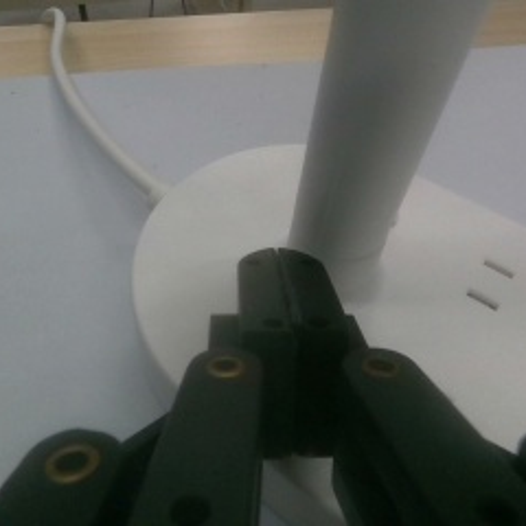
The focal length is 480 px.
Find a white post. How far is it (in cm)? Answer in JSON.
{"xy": [399, 42], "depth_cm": 6.9}
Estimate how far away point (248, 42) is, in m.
0.299
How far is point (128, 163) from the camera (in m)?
0.165
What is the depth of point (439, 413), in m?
0.061
